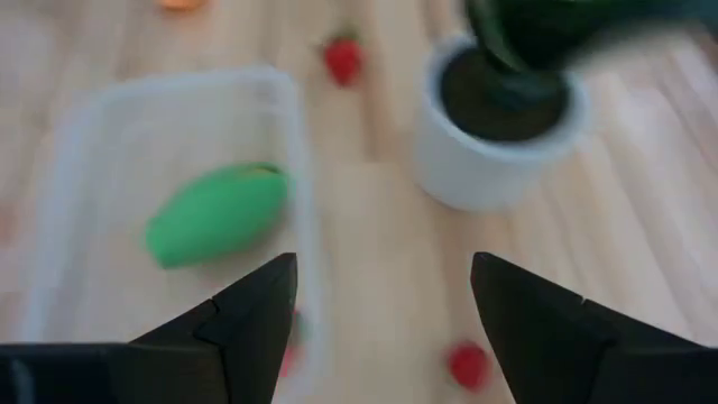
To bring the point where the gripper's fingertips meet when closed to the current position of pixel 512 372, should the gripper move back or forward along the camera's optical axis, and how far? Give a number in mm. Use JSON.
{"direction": "back", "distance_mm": 23}

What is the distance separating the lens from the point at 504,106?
20.3 cm

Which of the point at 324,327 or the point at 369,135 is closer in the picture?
the point at 324,327

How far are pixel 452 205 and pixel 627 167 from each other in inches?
5.51

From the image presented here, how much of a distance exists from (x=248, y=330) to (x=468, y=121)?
0.173 meters

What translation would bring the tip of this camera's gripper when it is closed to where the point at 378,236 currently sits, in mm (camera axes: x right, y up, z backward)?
(4, -3, -142)

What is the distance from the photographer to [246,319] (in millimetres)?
66

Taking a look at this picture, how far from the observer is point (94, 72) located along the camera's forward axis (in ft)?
1.029

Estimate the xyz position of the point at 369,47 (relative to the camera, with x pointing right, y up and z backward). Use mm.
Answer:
(10, 139, -322)

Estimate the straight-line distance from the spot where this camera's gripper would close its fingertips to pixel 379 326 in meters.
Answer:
0.130

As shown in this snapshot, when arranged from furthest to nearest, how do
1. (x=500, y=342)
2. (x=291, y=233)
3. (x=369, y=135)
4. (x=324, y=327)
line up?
(x=369, y=135) → (x=291, y=233) → (x=324, y=327) → (x=500, y=342)

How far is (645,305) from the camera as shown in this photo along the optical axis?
230 millimetres

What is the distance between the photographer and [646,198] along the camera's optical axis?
26.0 cm

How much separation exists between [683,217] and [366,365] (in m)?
0.244

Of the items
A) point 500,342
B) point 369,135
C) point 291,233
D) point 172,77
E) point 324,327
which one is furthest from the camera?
point 172,77

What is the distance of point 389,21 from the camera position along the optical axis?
1.098 feet

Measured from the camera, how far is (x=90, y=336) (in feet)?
0.737

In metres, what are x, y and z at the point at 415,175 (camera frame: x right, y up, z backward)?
(0.042, 0.021, -0.264)

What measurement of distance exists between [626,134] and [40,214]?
444 mm

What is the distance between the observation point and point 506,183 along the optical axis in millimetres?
219

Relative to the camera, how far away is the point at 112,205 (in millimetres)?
261

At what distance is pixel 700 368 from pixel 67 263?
312 millimetres

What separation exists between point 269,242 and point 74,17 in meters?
0.307

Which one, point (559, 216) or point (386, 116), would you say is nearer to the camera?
point (559, 216)

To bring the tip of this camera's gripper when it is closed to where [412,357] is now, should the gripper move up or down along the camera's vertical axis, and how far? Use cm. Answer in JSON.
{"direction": "down", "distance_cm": 7.3}

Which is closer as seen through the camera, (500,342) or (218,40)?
(500,342)

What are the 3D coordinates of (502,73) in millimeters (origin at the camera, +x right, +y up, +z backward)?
(71, 65, -179)
